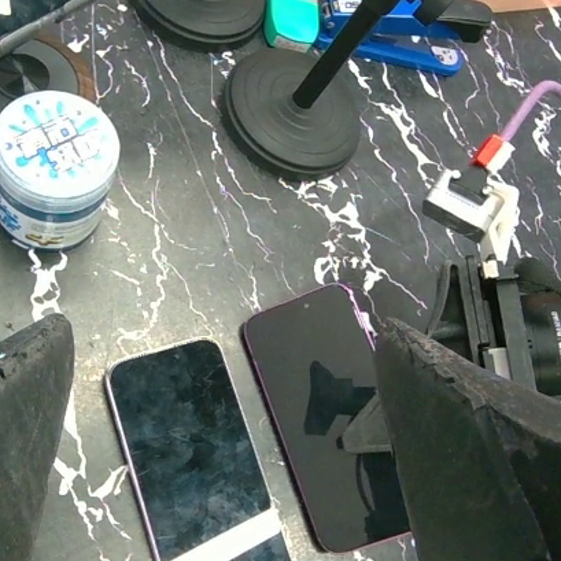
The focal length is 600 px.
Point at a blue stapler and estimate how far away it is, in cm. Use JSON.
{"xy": [398, 45], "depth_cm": 52.2}
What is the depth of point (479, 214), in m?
0.339
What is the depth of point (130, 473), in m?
0.317
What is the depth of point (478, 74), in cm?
56.0
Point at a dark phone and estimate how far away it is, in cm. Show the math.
Pixel: (196, 475)
Edge pixels: (136, 491), (256, 456)
Apparent span = √((256 − 136)² + (491 − 456)²) = 125 px
True span ≈ 7.0 cm
Depth = focal length × true span ÷ apparent span = 600 × 7.0 ÷ 125 = 33.6 cm
